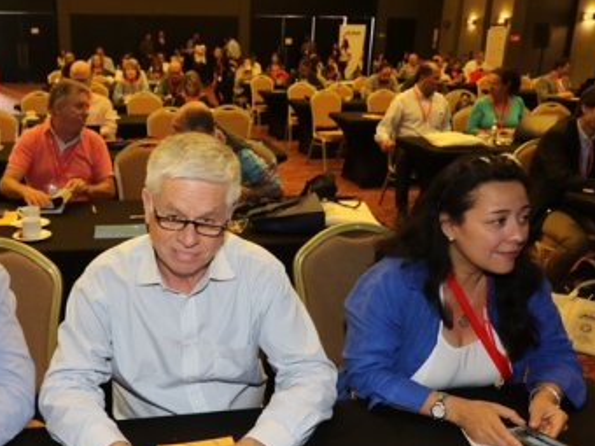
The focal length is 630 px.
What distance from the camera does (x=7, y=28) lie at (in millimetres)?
15926

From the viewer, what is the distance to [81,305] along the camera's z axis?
1.42 metres

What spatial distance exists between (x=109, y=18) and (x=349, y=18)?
21.8ft

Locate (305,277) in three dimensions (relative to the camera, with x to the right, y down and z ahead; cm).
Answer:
(1, 18, 210)

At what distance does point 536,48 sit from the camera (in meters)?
14.6

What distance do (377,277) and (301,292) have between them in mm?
384

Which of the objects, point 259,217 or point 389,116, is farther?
point 389,116

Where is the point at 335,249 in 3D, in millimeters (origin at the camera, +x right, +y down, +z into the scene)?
(112, 89, 2134)

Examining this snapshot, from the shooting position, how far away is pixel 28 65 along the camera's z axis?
16.4 m

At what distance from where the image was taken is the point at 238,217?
10.4 feet

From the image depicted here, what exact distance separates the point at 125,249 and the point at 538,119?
5443 millimetres

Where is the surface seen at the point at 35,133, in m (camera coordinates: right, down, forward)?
(-1.59, -0.54, 3.63)

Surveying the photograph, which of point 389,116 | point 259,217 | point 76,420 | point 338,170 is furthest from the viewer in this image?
point 338,170

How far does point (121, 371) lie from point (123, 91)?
863 centimetres

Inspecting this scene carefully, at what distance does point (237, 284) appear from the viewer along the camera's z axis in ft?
4.98

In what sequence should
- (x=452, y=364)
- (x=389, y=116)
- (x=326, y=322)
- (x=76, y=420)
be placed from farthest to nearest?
(x=389, y=116) → (x=326, y=322) → (x=452, y=364) → (x=76, y=420)

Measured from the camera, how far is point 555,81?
1151cm

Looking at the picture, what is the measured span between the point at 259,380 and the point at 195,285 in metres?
0.36

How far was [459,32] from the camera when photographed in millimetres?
17613

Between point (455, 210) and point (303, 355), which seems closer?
point (303, 355)

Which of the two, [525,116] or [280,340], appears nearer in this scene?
[280,340]

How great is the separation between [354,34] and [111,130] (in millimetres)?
12970

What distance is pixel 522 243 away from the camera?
1748mm
